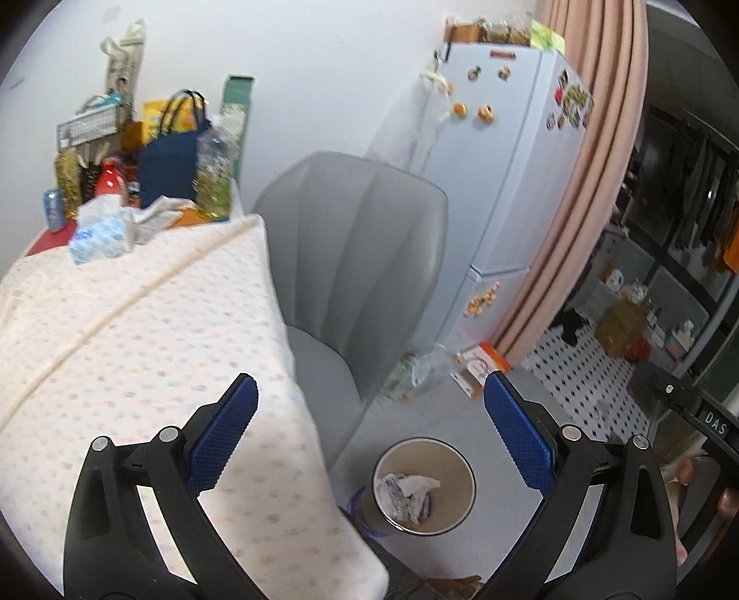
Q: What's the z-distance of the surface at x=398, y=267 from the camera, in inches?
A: 22.2in
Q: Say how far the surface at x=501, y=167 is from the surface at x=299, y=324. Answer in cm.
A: 80.8cm
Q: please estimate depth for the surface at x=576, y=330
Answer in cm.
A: 195.4cm
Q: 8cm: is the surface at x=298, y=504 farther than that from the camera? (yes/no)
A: yes
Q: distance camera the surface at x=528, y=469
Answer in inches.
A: 2.6in
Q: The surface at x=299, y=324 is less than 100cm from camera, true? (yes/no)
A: yes
